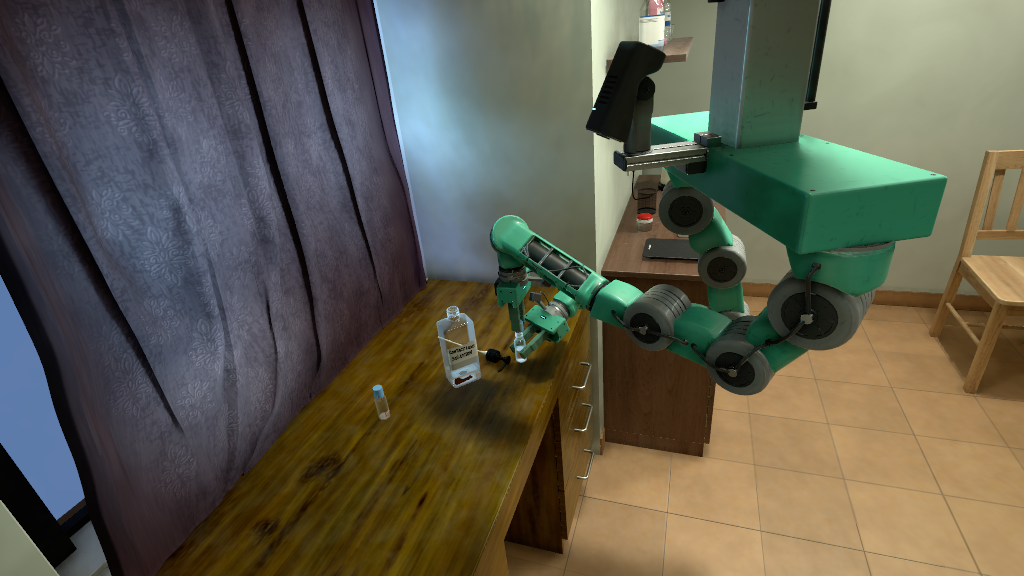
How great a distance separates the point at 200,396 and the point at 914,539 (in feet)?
6.87

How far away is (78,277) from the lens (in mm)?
806

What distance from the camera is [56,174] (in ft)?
2.46

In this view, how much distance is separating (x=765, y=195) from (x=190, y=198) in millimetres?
990

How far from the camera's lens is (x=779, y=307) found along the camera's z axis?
74.7 centimetres

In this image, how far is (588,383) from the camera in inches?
73.78

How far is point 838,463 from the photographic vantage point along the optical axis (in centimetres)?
195.4

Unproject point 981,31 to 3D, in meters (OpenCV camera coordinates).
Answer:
(2.037, -1.113, 2.245)

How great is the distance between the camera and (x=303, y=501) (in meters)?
1.06

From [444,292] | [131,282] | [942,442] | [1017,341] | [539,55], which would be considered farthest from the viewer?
[1017,341]

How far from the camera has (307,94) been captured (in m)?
1.27

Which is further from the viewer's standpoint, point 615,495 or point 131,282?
point 615,495

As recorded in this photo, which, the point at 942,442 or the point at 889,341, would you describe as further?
the point at 889,341

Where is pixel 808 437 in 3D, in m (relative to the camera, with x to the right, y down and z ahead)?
(1.193, 0.602, 2.082)

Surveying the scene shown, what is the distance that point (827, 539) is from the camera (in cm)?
168.9

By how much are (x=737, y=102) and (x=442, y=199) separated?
113.9 centimetres

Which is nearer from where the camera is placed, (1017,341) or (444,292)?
(444,292)

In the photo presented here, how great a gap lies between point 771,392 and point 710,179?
1825mm

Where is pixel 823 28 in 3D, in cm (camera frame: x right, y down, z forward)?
(48.8, -40.7, 81.1)

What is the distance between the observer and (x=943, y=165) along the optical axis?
2.51m

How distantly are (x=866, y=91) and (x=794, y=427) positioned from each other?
1.64 metres

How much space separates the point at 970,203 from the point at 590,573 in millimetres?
2566

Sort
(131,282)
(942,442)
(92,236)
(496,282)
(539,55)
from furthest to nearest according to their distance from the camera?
(942,442) → (539,55) → (496,282) → (131,282) → (92,236)
